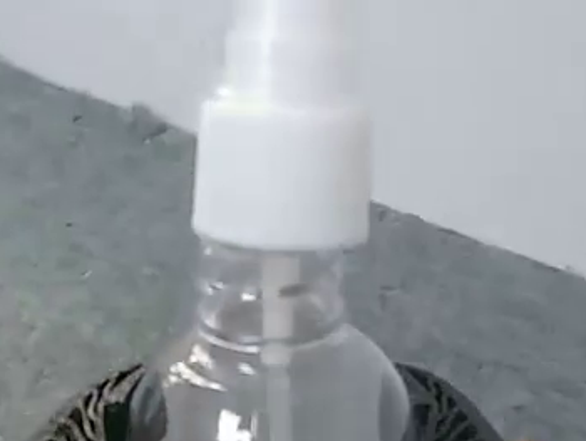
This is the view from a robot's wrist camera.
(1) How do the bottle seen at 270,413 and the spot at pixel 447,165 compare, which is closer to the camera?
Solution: The bottle seen at 270,413.
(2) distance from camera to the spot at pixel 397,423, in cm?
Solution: Approx. 11.0 cm.
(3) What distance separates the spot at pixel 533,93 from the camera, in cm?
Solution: Approx. 50.5 cm.
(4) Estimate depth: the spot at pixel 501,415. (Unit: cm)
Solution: Approx. 43.6 cm.
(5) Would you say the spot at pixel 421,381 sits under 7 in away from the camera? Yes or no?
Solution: Yes.
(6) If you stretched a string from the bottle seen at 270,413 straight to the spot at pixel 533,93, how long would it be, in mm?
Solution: Approx. 445 mm.
